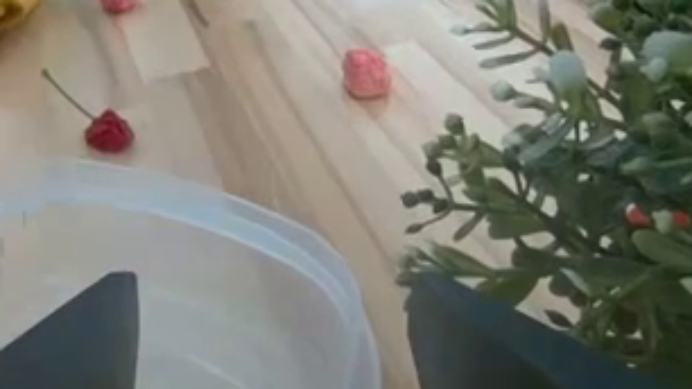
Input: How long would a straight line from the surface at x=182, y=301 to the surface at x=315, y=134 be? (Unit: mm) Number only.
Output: 124
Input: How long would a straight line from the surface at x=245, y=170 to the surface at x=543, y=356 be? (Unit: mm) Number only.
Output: 273
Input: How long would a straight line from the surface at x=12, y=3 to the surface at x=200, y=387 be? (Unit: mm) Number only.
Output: 306
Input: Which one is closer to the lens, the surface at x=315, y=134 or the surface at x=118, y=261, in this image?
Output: surface at x=118, y=261
